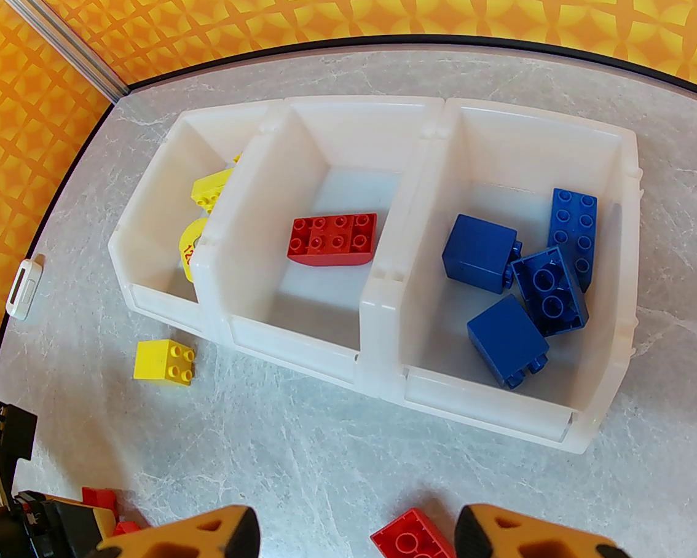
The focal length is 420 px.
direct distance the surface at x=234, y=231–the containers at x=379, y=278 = 4.2 inches
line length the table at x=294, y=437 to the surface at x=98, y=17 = 27.0 inches
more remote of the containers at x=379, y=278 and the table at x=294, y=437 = the table
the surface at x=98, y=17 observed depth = 18.0 inches
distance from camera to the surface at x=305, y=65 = 17.0 inches
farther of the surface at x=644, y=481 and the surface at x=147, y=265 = the surface at x=147, y=265
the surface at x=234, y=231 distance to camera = 10.1 inches
